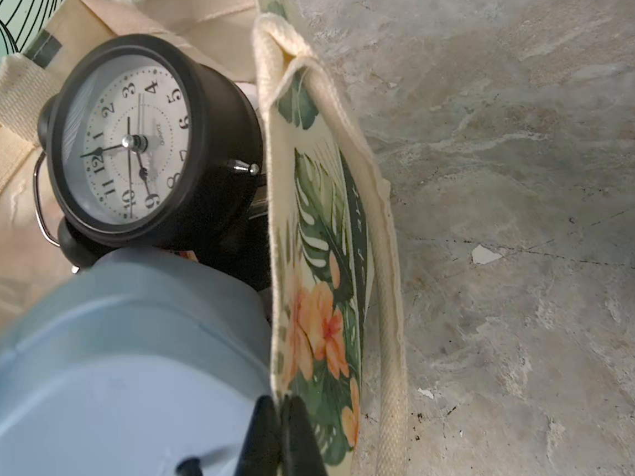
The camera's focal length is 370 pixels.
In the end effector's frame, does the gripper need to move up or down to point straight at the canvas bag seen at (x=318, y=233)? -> Up
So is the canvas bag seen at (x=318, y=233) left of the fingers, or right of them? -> Right
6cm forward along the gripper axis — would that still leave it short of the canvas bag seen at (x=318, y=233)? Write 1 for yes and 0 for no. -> 0
